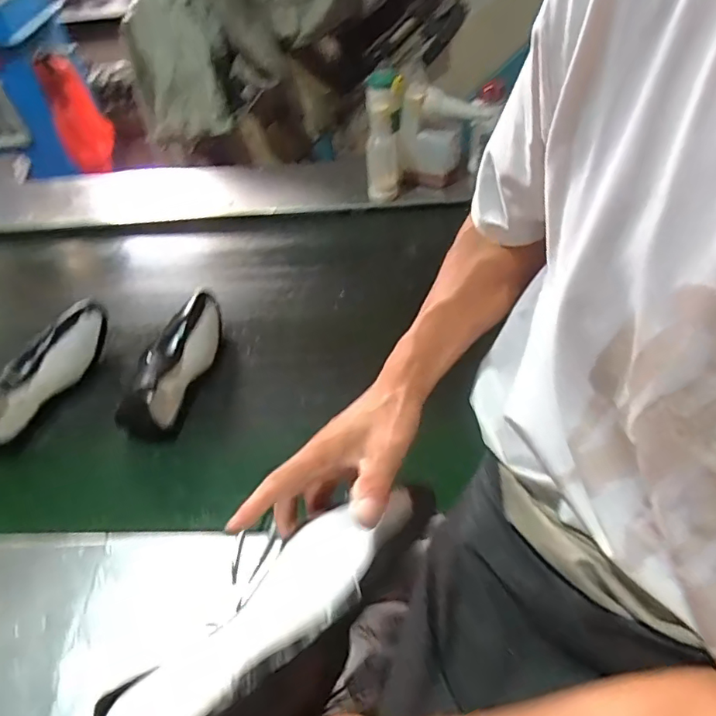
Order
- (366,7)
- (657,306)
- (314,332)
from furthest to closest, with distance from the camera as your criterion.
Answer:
1. (366,7)
2. (314,332)
3. (657,306)

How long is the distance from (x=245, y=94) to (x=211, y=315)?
34.86 inches

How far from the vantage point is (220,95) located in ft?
4.823

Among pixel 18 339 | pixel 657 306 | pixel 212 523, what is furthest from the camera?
pixel 18 339

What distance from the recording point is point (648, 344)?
0.842 ft

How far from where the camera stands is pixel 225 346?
95.6 centimetres

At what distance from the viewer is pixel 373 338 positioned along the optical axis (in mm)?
966

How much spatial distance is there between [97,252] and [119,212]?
137 mm

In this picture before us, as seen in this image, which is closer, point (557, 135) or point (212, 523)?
point (557, 135)

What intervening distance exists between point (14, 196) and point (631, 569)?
4.859ft

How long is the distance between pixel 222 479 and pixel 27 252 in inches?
31.65

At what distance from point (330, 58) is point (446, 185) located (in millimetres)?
571

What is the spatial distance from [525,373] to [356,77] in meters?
1.400

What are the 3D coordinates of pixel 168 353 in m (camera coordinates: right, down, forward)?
(-0.308, -0.007, 0.838)

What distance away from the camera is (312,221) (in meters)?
1.177

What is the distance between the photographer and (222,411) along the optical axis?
866mm

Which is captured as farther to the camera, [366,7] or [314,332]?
[366,7]

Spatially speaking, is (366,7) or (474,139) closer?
(474,139)

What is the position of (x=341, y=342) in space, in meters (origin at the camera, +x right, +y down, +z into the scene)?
(-0.031, -0.030, 0.969)

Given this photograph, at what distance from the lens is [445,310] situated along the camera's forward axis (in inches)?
17.23

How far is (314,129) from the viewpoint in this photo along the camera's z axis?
1.533 m

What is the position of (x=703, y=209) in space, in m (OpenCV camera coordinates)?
(0.145, -0.062, 0.217)

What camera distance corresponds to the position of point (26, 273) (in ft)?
3.831
